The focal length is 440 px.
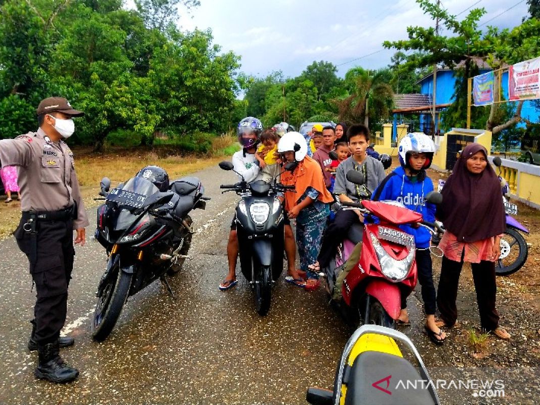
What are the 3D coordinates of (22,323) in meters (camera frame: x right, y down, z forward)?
(-2.21, 1.08, 3.92)

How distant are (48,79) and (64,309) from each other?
1290cm

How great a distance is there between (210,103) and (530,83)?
1438 centimetres

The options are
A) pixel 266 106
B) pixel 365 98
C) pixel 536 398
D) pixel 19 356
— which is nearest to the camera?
pixel 536 398

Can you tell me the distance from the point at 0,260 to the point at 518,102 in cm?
1485

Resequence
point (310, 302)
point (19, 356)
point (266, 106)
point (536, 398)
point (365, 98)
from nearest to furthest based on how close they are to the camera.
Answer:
point (536, 398)
point (19, 356)
point (310, 302)
point (365, 98)
point (266, 106)

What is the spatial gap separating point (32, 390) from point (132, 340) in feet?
2.70

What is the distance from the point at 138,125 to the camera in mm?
18986

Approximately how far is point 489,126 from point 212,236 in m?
11.8

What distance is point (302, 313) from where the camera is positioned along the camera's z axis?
4.16 meters

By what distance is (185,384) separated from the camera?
302 centimetres

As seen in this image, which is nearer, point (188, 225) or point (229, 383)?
point (229, 383)

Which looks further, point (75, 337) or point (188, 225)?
point (188, 225)

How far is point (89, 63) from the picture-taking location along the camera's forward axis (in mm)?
20187

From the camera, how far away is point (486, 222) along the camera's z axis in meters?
3.43

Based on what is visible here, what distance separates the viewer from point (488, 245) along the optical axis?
3.49m

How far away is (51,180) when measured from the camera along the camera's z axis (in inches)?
121

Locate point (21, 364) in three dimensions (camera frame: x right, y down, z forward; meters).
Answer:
(-1.85, 1.20, 3.27)

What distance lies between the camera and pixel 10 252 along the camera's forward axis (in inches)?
242

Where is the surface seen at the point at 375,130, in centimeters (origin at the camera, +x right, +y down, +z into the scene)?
(694, -470, 2855)

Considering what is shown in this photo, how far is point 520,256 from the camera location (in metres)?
4.86

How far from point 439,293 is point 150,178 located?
282cm

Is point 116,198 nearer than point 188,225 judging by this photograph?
Yes
